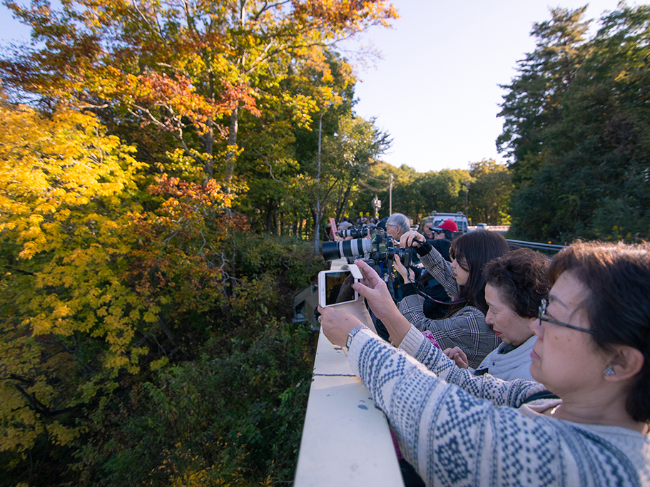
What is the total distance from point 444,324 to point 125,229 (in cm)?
645

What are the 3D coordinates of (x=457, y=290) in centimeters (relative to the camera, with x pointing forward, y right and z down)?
(292, 118, 42)

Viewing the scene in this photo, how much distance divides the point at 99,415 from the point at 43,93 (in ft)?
22.1

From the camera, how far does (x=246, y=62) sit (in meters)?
8.95

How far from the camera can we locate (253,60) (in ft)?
29.9

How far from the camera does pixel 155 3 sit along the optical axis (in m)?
8.22

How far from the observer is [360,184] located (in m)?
24.9

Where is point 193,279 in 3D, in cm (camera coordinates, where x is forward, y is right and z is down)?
(688, -272, 74)

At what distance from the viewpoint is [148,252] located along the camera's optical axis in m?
6.52

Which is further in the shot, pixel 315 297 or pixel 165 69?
pixel 165 69

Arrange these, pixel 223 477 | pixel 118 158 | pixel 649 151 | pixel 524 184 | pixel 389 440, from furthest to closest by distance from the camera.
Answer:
1. pixel 524 184
2. pixel 649 151
3. pixel 118 158
4. pixel 223 477
5. pixel 389 440

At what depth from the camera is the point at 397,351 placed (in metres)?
1.01

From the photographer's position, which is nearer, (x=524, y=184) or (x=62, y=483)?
(x=62, y=483)

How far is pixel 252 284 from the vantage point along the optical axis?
7.78m

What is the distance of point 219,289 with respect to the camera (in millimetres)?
7426

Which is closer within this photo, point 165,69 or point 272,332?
point 272,332

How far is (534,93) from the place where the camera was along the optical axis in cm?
2262

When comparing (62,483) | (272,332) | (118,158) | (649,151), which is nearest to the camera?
(272,332)

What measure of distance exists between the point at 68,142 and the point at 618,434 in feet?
25.1

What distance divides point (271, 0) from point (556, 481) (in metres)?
10.8

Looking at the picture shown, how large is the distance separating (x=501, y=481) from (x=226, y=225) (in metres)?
7.37

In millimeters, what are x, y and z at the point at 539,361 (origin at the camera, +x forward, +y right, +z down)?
(974, 638, 350)

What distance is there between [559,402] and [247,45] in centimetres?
994
